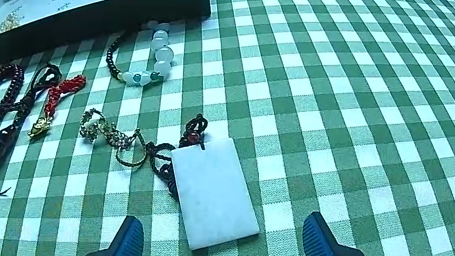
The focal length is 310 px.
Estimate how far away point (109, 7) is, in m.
0.239
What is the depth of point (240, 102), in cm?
19.9
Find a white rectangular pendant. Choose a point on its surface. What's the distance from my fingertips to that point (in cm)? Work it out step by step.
Where the fingertips would meet: pixel (229, 228), depth: about 12.9 cm
White rectangular pendant: pixel (215, 192), depth: about 15.3 cm
Forward = object depth - fingertip depth = 15.3 - 12.9 = 2.4 cm
Right of the fingertips: about -0.7 cm
Down from the fingertips: about -1.2 cm
Total distance = sqrt(forward^2 + right^2 + down^2) = sqrt(2.4^2 + (-0.7)^2 + (-1.2)^2) = 2.8 cm
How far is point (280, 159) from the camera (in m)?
0.172
